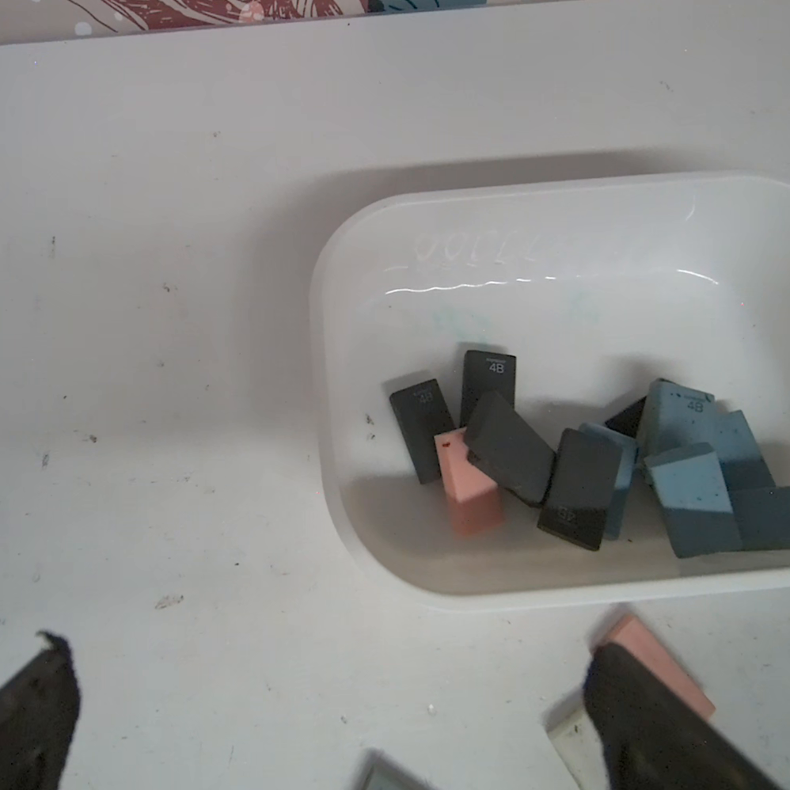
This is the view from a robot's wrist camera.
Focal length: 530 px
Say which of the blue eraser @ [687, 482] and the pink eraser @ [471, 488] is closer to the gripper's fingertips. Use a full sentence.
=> If you compare the blue eraser @ [687, 482] and the pink eraser @ [471, 488], the one nearest the gripper jaws is the pink eraser.
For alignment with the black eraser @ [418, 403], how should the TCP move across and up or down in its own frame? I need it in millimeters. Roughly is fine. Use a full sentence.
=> Aligning the claw with the black eraser @ [418, 403] in the gripper's own frame takes 48 mm right and 47 mm down.
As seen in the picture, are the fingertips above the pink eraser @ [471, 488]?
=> No.
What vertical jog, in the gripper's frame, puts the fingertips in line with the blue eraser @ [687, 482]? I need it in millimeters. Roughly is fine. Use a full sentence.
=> For the arm to point straight at the blue eraser @ [687, 482], its up/down shift in gripper coordinates is 51 mm down.
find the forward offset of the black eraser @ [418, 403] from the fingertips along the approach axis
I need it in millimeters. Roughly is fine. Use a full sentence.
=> The approach-axis offset between the TCP and the black eraser @ [418, 403] is 167 mm.
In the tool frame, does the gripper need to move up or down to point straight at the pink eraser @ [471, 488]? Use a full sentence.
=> For pointing at the pink eraser @ [471, 488], the required vertical shift in the end effector's frame is down.
